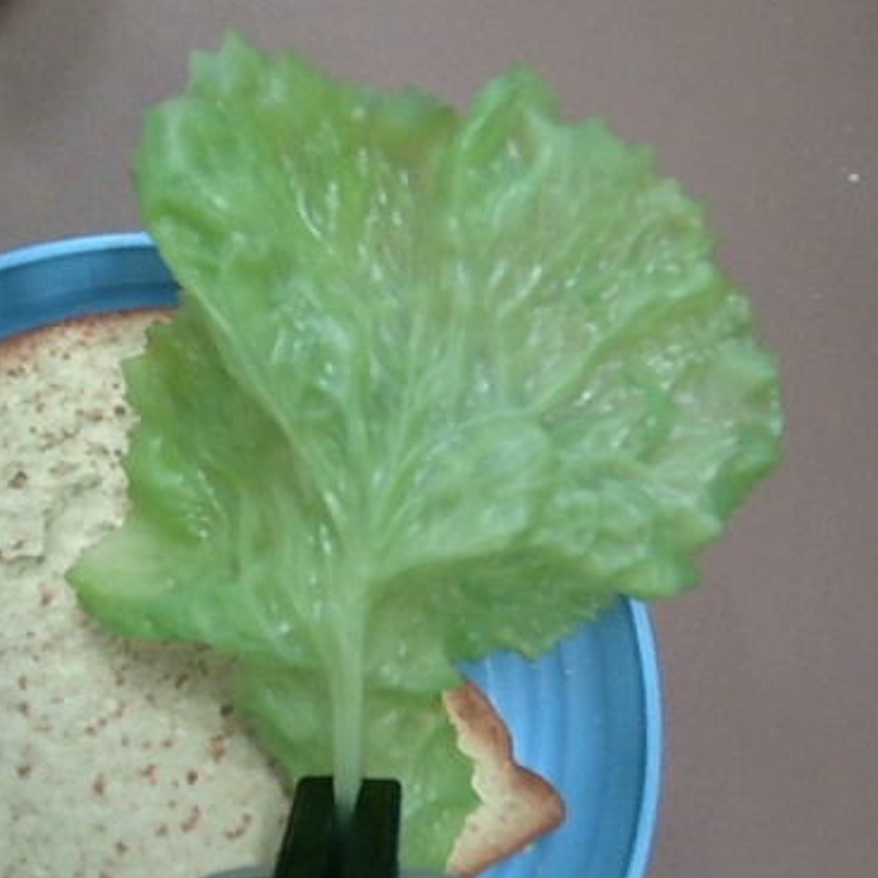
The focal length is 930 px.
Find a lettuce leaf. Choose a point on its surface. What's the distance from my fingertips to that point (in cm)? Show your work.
Where the fingertips would meet: at (353, 838), depth ≈ 16.4 cm
Lettuce leaf: at (452, 397), depth ≈ 14.0 cm
Forward = object depth − fingertip depth = 14.0 − 16.4 = -2.4 cm
Right of the fingertips ≈ 1.7 cm
Down from the fingertips ≈ -7.6 cm
Straight-line distance = √(forward² + right² + down²) = √((-2.4)² + 1.7² + (-7.6)²) = 8.1 cm
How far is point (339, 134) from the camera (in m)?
0.148
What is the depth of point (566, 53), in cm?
25.7
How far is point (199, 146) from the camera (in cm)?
14.4
